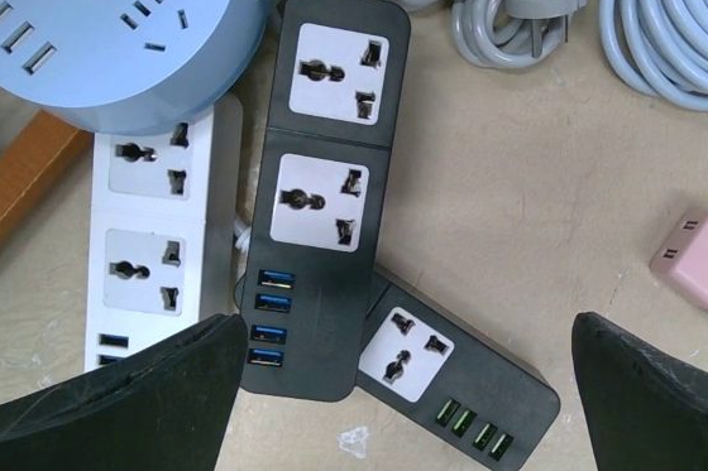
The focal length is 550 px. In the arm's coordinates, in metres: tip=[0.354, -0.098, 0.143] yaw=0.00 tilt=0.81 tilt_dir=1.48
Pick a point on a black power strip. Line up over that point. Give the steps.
Black power strip: pixel (343, 42)
Going straight down, the gripper lands at: (394, 284)
Error right in the picture ≈ -0.021 m
Error up in the picture ≈ 0.096 m
Picture right, in the arm's axes = (cos(yaw), sin(yaw)) = (cos(0.00), sin(0.00)) = (1.000, 0.000)
Picture up, in the arm's axes = (-sin(yaw), cos(yaw)) = (0.000, 1.000)
Move = error right × picture right + error up × picture up = -0.021 × (1.000, 0.000) + 0.096 × (0.000, 1.000) = (-0.021, 0.096) m
New position = tip + move = (0.354, -0.098) + (-0.021, 0.096) = (0.333, -0.002) m
Length of the move = √((-0.021)² + 0.096²) = 0.098 m
Lined up to begin with (within 0.02 m)? 0.098 ≥ 0.02, so no
